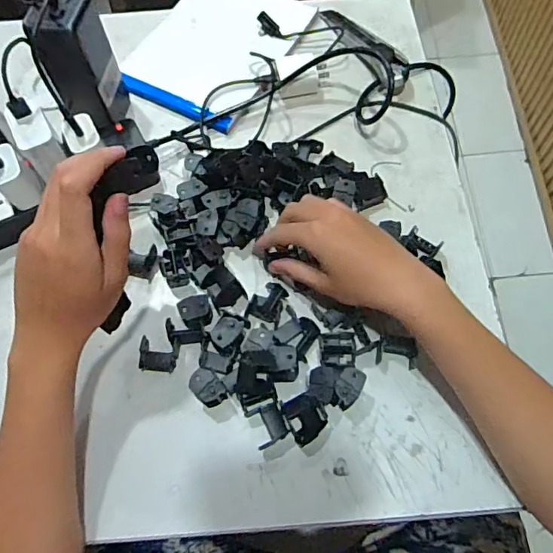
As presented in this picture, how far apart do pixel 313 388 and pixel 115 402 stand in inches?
6.73

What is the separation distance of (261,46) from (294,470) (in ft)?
1.605

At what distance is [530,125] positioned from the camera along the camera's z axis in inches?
62.16

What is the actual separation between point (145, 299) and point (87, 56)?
0.239 metres

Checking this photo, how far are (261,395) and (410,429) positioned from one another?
127 millimetres

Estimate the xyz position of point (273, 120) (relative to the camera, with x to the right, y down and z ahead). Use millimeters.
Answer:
(-3, -176, 555)

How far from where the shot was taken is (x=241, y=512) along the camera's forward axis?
0.382 m

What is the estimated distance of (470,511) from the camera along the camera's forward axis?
1.249 ft

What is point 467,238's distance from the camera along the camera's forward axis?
48.2 cm

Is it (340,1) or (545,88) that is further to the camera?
(545,88)

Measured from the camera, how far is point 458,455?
39.8 cm

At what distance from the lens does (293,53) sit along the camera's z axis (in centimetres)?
60.4

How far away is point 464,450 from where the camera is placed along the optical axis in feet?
1.310

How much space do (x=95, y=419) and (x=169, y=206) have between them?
206 millimetres

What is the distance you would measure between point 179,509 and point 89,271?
20.0cm

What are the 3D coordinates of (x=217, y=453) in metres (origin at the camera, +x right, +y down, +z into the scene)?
(-0.049, 0.146, 0.404)

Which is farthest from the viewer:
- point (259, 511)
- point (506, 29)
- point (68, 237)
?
point (506, 29)

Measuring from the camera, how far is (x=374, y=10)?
630 millimetres

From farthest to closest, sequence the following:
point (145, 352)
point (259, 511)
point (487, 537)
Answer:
point (487, 537), point (145, 352), point (259, 511)

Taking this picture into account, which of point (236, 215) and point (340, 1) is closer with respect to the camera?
point (236, 215)

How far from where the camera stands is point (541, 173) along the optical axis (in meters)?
1.495

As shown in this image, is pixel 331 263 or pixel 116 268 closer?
pixel 116 268

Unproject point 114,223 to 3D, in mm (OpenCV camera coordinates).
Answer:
(-107, -35, 325)
